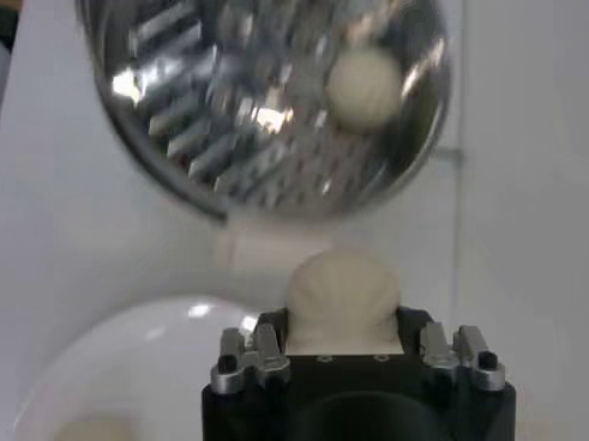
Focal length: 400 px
Measured from the camera, the closer of the bun at [343, 298] and the spot at [515, 314] is the bun at [343, 298].
Depth-wise, of the spot at [54, 303] and the spot at [367, 59], the nearer is the spot at [367, 59].
The spot at [19, 54] sits 443 millimeters from the camera.
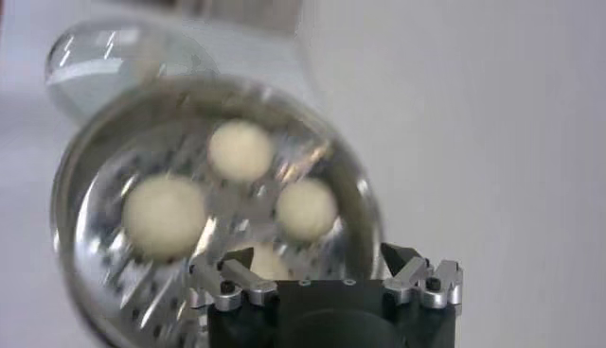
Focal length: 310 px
Measured from the camera, the closer of the spot at [441, 113] and the steamer at [80, 170] is the steamer at [80, 170].
Depth-wise, of the spot at [427, 174] and the spot at [159, 127], the nearer is the spot at [159, 127].
The spot at [293, 275] sits 330 millimeters from the camera.
